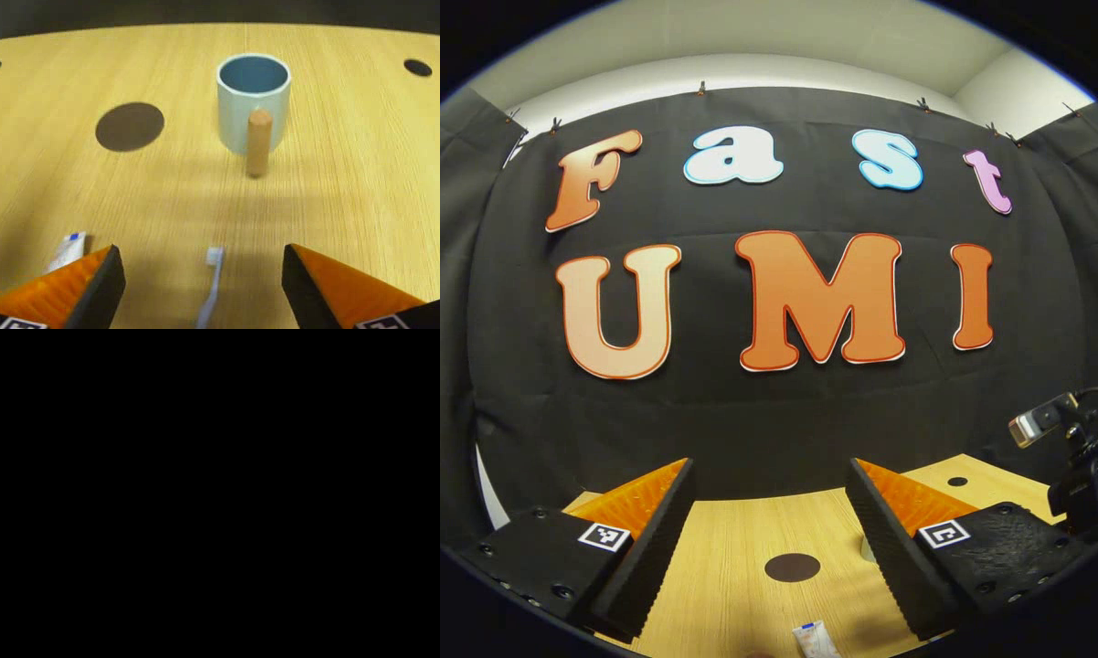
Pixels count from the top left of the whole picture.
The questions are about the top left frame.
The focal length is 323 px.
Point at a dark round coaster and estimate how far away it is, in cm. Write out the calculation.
Pixel: (128, 127)
Edge pixels: (98, 142), (160, 111)
Apparent span = √((160 - 98)² + (142 - 111)²) = 69 px
True span ≈ 9.4 cm
Depth = focal length × true span / apparent span = 323 × 9.4 / 69 = 44.0 cm
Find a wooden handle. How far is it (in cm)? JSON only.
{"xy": [260, 143], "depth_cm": 29.8}
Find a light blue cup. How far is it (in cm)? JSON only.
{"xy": [252, 95], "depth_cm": 30.6}
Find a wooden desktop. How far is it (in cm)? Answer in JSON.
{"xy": [405, 200], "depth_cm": 28.2}
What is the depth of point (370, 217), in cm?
27.4
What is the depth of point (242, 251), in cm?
27.0
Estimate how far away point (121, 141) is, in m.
0.397
